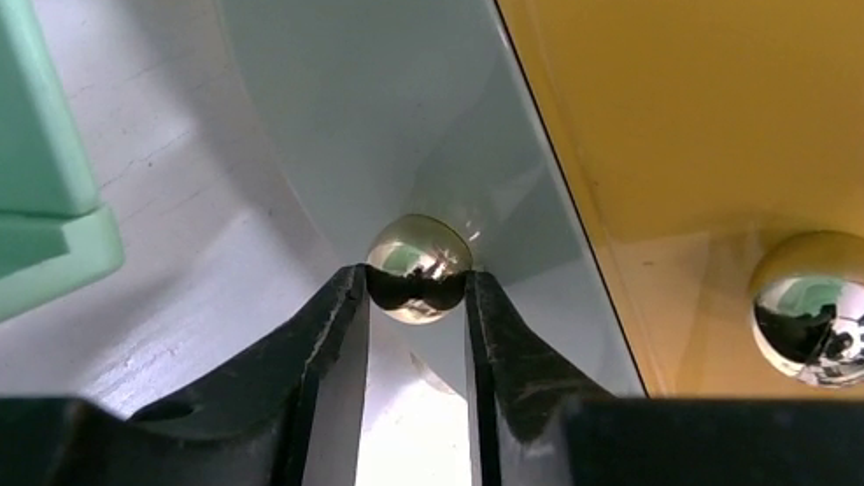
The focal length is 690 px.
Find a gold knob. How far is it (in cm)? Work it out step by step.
Position in the image: (831, 297)
Edge pixels: (833, 232), (833, 386)
Size in pixels = 386 − 232 = 154 px
Physical size ≈ 2.3 cm
Distance from the camera = focal length × physical size ÷ size in pixels = 690 × 2.3 ÷ 154 = 10.3 cm
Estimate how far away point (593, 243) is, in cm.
12.7
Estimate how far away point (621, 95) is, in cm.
10.9
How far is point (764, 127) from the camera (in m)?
0.10
